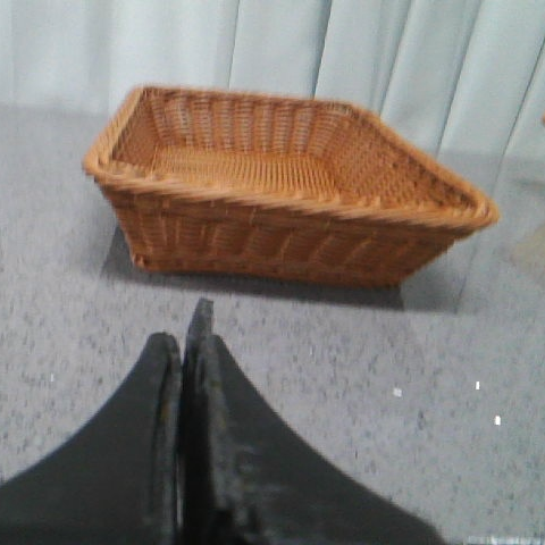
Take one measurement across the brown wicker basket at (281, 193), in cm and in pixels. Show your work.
Physical size ≈ 23.3 cm
Edges: (87, 173), (494, 204)
Size in the image = √((494 − 87)² + (204 − 173)²) = 408 px
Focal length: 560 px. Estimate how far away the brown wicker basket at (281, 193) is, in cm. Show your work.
Depth = focal length × physical size ÷ size in the image = 560 × 23.3 ÷ 408 = 32.0 cm
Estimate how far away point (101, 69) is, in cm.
73.4
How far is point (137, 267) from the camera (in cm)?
34.7
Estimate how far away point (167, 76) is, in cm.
73.9
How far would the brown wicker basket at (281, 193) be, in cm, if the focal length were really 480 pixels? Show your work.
Depth = focal length × physical size ÷ size in the image = 480 × 23.3 ÷ 408 = 27.4 cm
